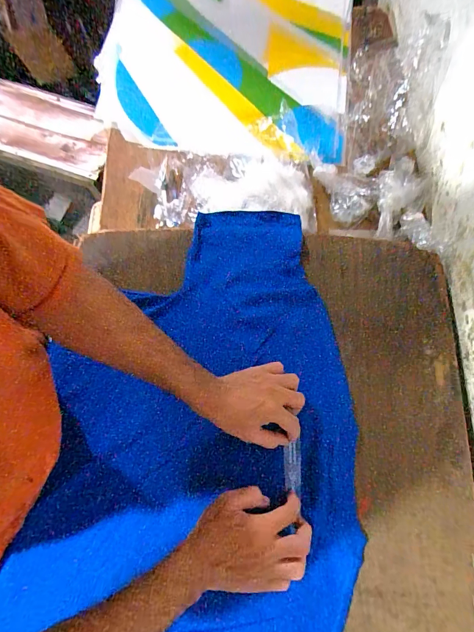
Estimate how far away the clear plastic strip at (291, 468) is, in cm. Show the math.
Endpoints: (297, 438), (298, 497)
Physical span ~ 8.2 cm
Span in the image = sqrt((298 - 297)**2 + (497 - 438)**2) = 59 px
Focal length ~ 360 px
Depth = focal length * physical span / span in the image = 360 * 8.2 / 59 = 50.0 cm
